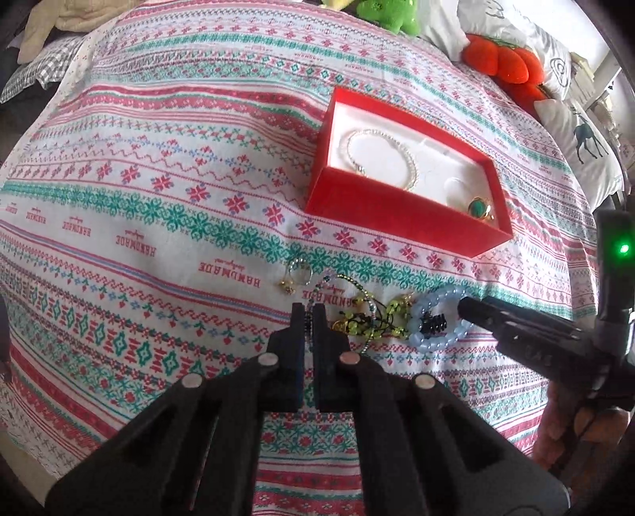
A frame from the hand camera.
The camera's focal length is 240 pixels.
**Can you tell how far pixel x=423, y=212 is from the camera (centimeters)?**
Looks like 15.4 centimeters.

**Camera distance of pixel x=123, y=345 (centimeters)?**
I'd estimate 11.2 centimeters.

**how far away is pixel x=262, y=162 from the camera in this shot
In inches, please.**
Its depth is about 6.8 inches.

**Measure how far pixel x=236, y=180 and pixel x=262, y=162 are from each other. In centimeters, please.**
Roughly 2.4 centimeters.

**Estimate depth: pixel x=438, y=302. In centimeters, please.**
Maybe 17.6 centimeters.

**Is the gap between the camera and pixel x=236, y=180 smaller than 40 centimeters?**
Yep

